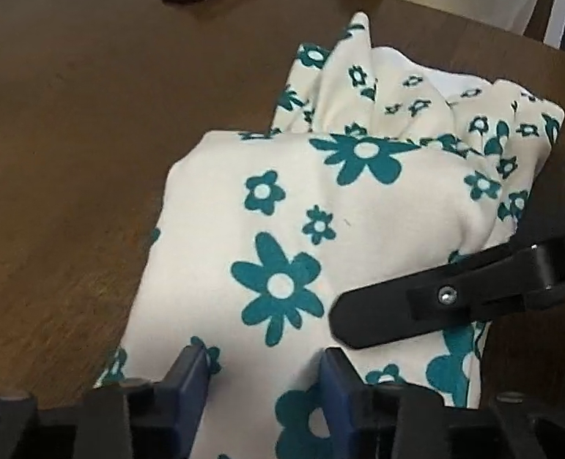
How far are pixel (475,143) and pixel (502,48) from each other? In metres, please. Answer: Roughly 0.146 m in a straight line.
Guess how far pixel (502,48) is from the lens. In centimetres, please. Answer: 35.9 cm from the camera.
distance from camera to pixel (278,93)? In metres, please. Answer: Roughly 0.336 m from the viewpoint.
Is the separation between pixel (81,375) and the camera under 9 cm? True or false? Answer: False
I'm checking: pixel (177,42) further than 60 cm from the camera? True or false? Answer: False
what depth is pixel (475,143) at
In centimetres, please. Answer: It's roughly 26.1 cm from the lens.
